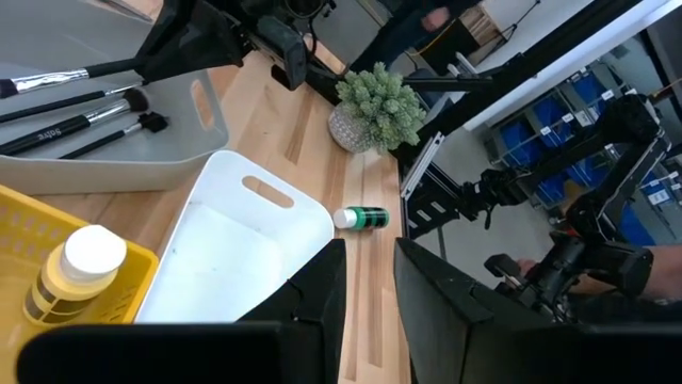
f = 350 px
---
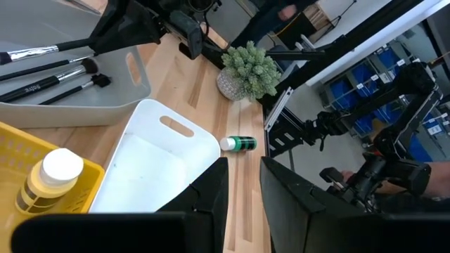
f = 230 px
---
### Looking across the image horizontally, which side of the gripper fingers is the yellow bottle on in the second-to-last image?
left

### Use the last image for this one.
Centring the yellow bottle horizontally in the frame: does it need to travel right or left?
right

